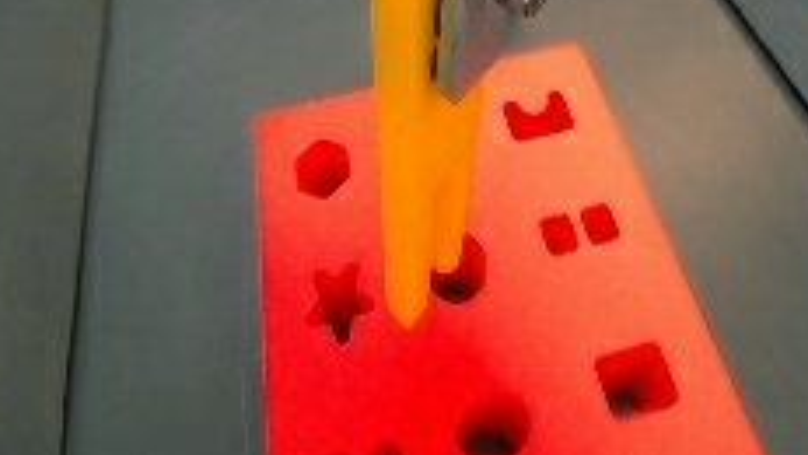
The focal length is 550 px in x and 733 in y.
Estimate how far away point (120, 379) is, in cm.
33.5
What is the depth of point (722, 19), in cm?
46.7
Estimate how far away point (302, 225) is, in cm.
32.5
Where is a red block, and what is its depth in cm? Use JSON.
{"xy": [564, 400], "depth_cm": 27.1}
